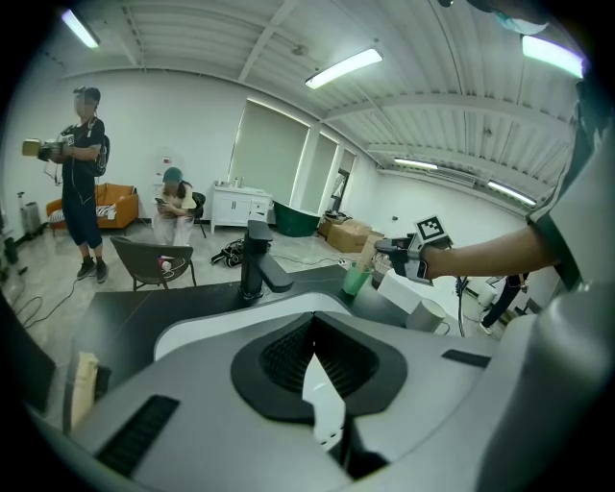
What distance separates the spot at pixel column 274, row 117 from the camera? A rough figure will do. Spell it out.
Two hundred thirty-nine centimetres
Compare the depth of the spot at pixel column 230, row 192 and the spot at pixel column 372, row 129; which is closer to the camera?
The spot at pixel column 230, row 192
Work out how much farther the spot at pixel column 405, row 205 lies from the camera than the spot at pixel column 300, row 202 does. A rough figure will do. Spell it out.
Sixty-two centimetres
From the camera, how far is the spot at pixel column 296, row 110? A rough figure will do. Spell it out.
Two hundred fifty-one centimetres
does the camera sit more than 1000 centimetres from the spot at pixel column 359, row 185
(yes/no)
No
